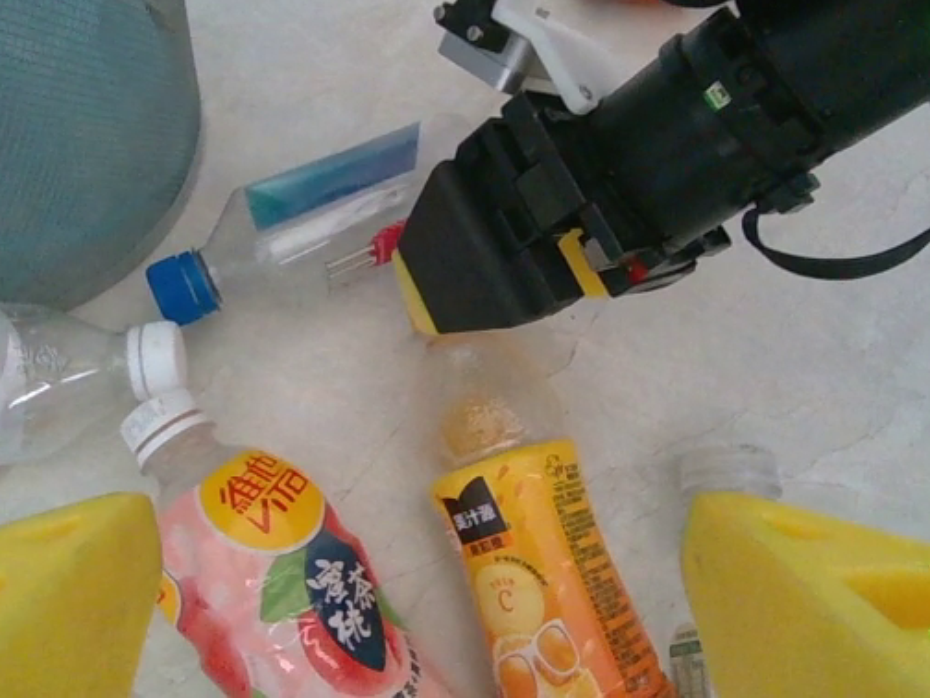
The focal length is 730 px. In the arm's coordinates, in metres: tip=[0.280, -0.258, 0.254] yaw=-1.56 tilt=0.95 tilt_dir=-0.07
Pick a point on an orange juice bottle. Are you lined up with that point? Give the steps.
Orange juice bottle: at (563, 632)
Spot straight below the gripper: (358, 600)
Gap right in the image ~ 0.071 m
Gap up in the image ~ -0.011 m
Image right, in the arm's axes = (cos(yaw), sin(yaw)) = (cos(-1.56), sin(-1.56)) = (0.011, -1.000)
Image up, in the arm's axes = (-sin(yaw), cos(yaw)) = (1.000, 0.011)
Move = gap right * image right + gap up * image up = 0.071 * (0.011, -1.000) + (-0.011) * (1.000, 0.011) = (-0.010, -0.071) m
Target = tip + move = (0.280, -0.258) + (-0.010, -0.071) = (0.270, -0.329) m
Length of the move = sqrt((-0.010)**2 + (-0.071)**2) = 0.072 m
Lined up (within 0.02 m)? 0.072 >= 0.02, so no
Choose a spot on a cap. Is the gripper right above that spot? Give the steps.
Cap: at (181, 287)
Spot straight below the gripper: (358, 600)
Gap right in the image ~ -0.078 m
Gap up in the image ~ 0.121 m
Image right, in the arm's axes = (cos(yaw), sin(yaw)) = (cos(-1.56), sin(-1.56)) = (0.011, -1.000)
Image up, in the arm's axes = (-sin(yaw), cos(yaw)) = (1.000, 0.011)
Move = gap right * image right + gap up * image up = -0.078 * (0.011, -1.000) + 0.121 * (1.000, 0.011) = (0.120, 0.079) m
Target = tip + move = (0.280, -0.258) + (0.120, 0.079) = (0.400, -0.179) m
Length of the move = sqrt(0.120**2 + 0.079**2) = 0.144 m
Lined up (within 0.02 m)? 0.144 >= 0.02, so no
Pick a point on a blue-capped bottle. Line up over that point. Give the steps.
Blue-capped bottle: at (305, 231)
Spot straight below the gripper: (358, 600)
Gap right in the image ~ -0.027 m
Gap up in the image ~ 0.150 m
Image right, in the arm's axes = (cos(yaw), sin(yaw)) = (cos(-1.56), sin(-1.56)) = (0.011, -1.000)
Image up, in the arm's axes = (-sin(yaw), cos(yaw)) = (1.000, 0.011)
Move = gap right * image right + gap up * image up = -0.027 * (0.011, -1.000) + 0.150 * (1.000, 0.011) = (0.150, 0.029) m
Target = tip + move = (0.280, -0.258) + (0.150, 0.029) = (0.430, -0.229) m
Length of the move = sqrt(0.150**2 + 0.029**2) = 0.153 m
Lined up before the move (within 0.02 m)? 0.153 >= 0.02, so no
